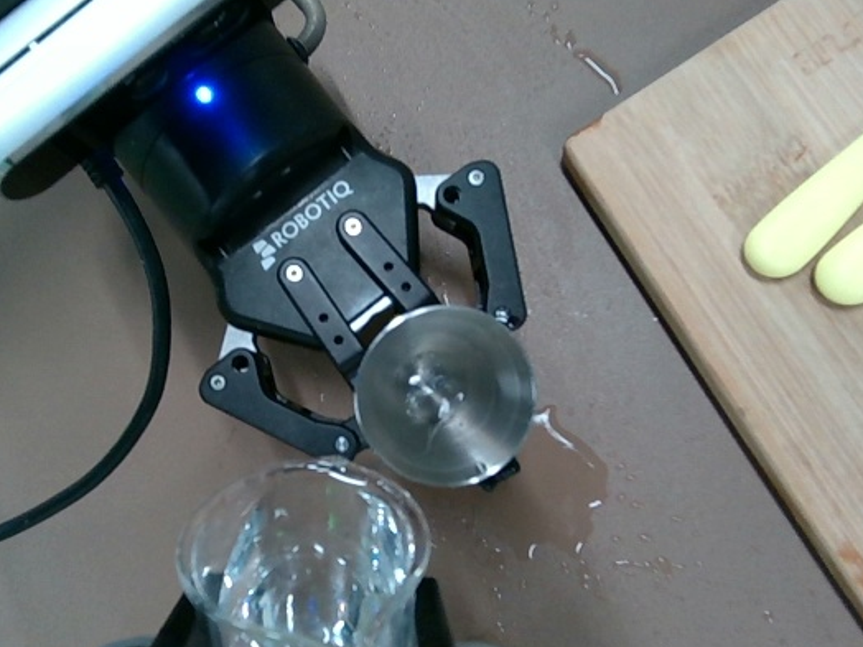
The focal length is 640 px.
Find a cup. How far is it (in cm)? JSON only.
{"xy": [302, 562], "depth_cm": 14.2}
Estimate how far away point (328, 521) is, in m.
0.15
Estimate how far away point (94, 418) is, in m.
0.33
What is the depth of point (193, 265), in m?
0.32
